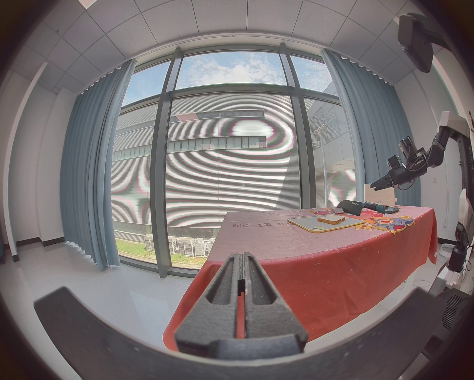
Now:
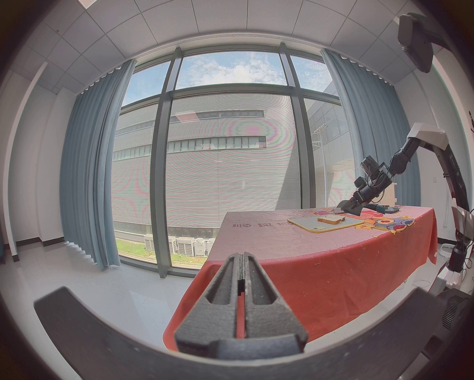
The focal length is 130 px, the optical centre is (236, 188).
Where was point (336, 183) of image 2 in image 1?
[336, 183]
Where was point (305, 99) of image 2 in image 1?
[305, 99]
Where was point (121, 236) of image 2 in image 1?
[121, 236]
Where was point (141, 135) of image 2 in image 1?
[141, 135]
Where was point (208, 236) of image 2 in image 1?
[208, 236]
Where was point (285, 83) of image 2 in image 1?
[285, 83]
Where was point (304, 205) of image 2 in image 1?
[304, 205]
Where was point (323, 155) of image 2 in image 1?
[323, 155]
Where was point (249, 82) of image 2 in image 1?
[249, 82]
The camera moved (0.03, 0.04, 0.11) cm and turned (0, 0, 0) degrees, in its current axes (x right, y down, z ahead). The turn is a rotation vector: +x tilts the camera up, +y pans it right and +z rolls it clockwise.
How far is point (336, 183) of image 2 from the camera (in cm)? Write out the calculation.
Same point in image 1: (336, 183)
Lens distortion: too large to triangulate
Estimated depth: about 117.6 cm
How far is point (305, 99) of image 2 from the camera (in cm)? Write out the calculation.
Same point in image 1: (305, 99)
Lens distortion: too large to triangulate
Estimated depth: about 119.7 cm
